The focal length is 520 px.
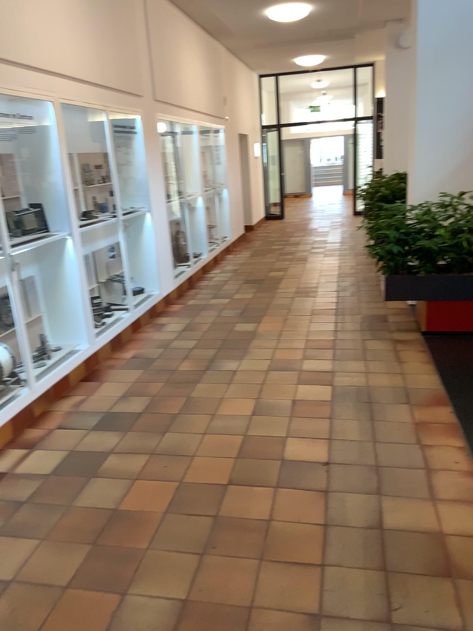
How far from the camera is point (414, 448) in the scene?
2.91 metres

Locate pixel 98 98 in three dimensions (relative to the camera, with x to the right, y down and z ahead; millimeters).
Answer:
(-1165, -1787, 4461)

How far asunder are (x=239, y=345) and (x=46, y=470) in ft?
7.06

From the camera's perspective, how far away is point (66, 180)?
4.18 meters

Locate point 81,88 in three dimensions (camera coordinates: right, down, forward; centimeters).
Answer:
(-124, -176, 420)

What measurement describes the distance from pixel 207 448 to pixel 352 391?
1161 millimetres

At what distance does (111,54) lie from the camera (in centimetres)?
469

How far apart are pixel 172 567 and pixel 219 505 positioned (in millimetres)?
426

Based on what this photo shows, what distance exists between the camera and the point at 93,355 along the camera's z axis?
4.61 metres

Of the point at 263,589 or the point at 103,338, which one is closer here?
the point at 263,589

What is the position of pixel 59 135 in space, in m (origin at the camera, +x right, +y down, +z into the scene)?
(-1.37, -1.34, 4.06)

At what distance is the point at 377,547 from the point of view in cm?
221

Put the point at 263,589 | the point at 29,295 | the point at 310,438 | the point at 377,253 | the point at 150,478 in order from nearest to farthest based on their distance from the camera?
the point at 263,589, the point at 150,478, the point at 310,438, the point at 29,295, the point at 377,253

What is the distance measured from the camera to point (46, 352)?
13.6 feet

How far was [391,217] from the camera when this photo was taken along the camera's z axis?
4.65 metres

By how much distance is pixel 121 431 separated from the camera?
332 cm

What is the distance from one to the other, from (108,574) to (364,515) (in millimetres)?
1154

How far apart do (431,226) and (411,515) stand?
2744 mm

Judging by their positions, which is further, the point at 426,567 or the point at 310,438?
the point at 310,438

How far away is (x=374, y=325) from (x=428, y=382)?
1191 mm

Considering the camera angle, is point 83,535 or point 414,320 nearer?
point 83,535

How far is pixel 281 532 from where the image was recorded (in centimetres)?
233

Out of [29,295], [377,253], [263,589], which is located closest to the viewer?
[263,589]
